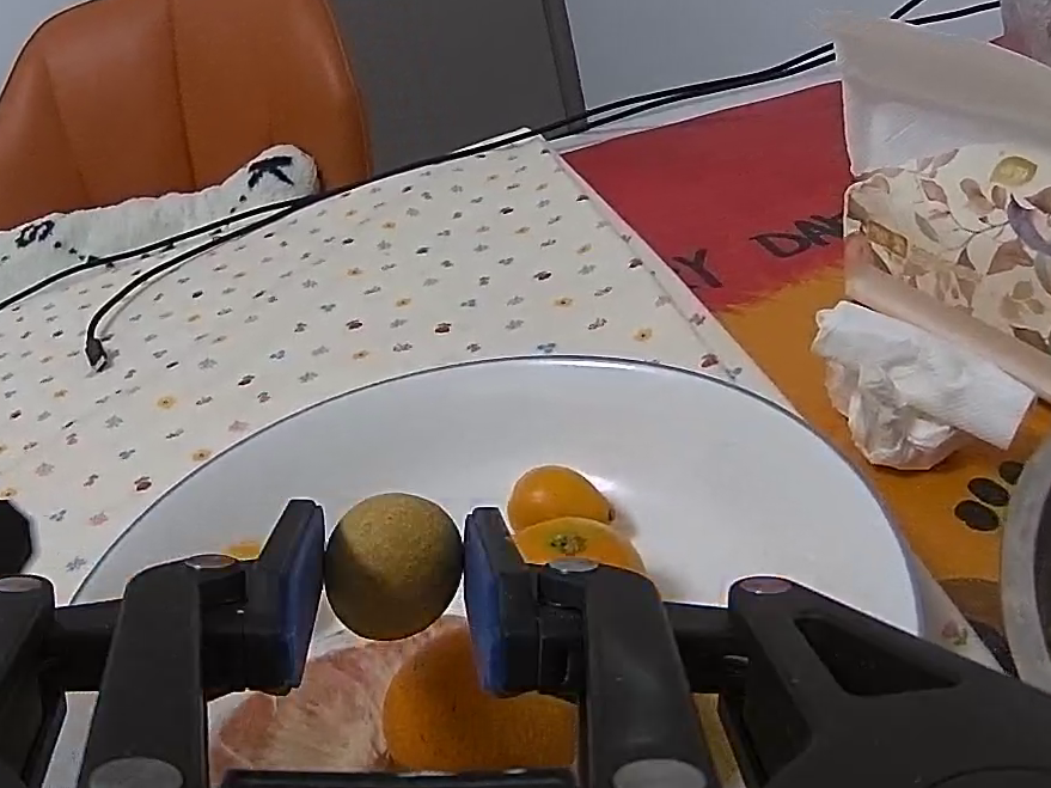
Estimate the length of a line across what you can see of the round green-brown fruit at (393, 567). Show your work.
Actual size ~ 2.2 cm
Opposite edges: (393, 493), (393, 640)
Size in the image = 640 - 493 = 147 px
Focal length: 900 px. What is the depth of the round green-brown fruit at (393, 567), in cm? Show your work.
Depth = focal length * actual size / size in the image = 900 * 2.2 / 147 = 13.5 cm
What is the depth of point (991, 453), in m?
0.231
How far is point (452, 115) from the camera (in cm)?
182.1
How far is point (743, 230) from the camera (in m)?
0.405
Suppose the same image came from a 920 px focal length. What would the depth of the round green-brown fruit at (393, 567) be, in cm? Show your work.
Depth = focal length * actual size / size in the image = 920 * 2.2 / 147 = 13.8 cm
